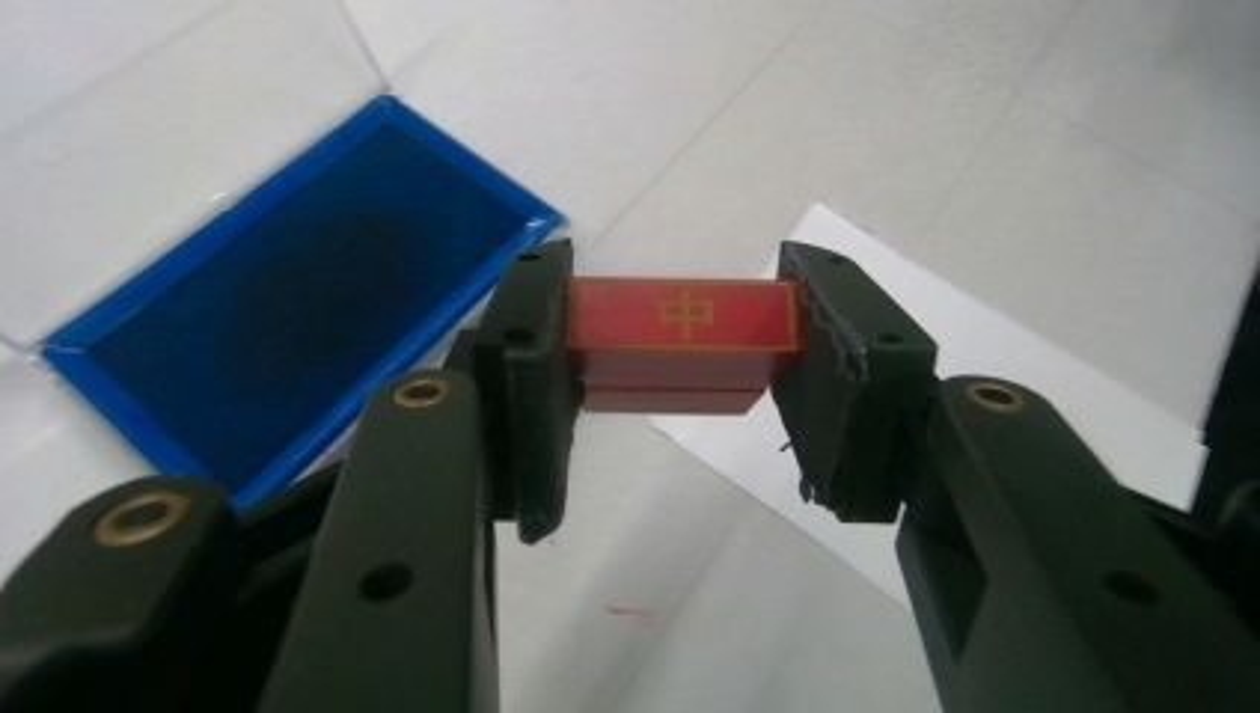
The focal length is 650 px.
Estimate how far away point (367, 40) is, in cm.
26.0
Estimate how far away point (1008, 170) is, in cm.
25.1
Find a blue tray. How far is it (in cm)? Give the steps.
Position in the image: (230, 357)
Endpoints: (134, 445), (450, 139)
Size in the image = √((450 - 134)² + (445 - 139)²) = 440 px
True size ≈ 13.1 cm
Depth = focal length × true size / size in the image = 650 × 13.1 / 440 = 19.4 cm
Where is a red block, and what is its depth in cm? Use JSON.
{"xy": [679, 343], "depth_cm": 9.9}
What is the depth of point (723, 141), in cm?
24.9
